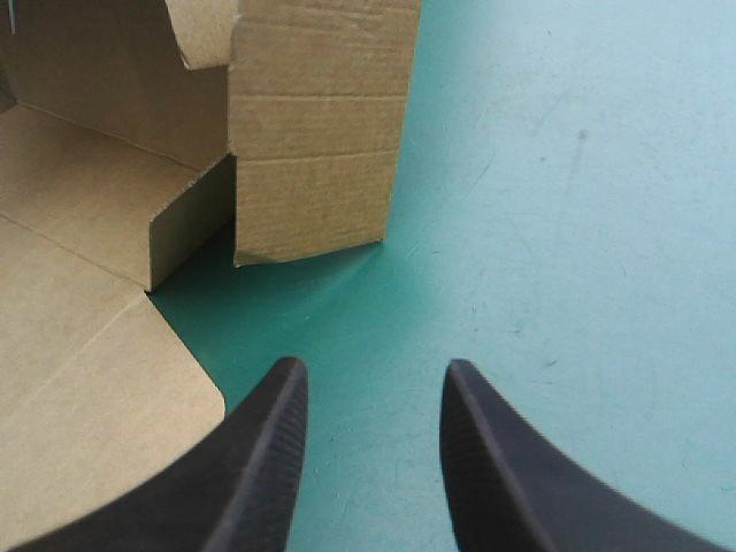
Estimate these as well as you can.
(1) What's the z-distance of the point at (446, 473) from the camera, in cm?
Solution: Roughly 11.3 centimetres from the viewpoint.
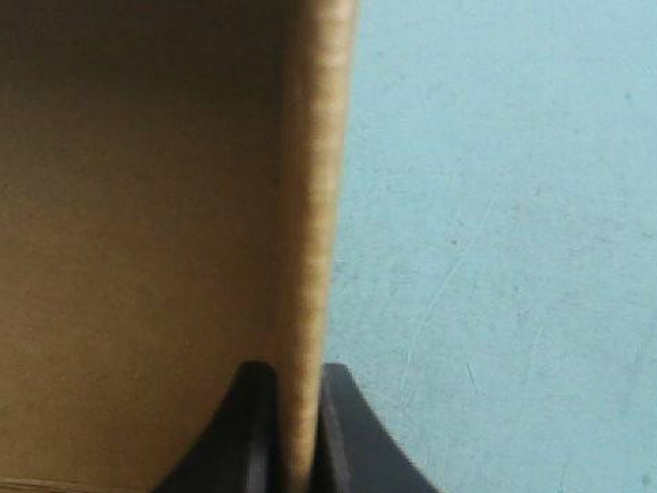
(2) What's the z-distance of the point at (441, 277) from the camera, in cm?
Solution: Roughly 29.3 centimetres from the viewpoint.
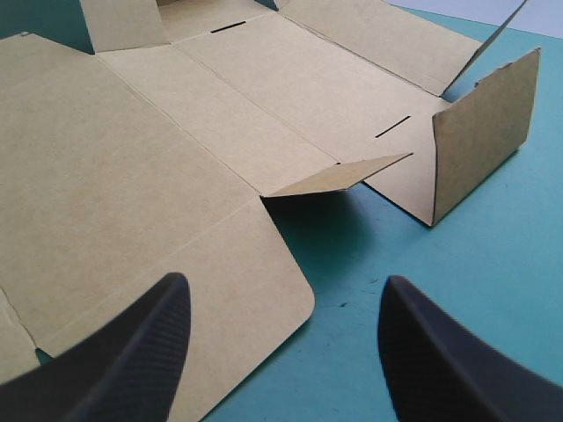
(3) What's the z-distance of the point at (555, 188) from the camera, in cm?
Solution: Roughly 41.6 centimetres from the viewpoint.
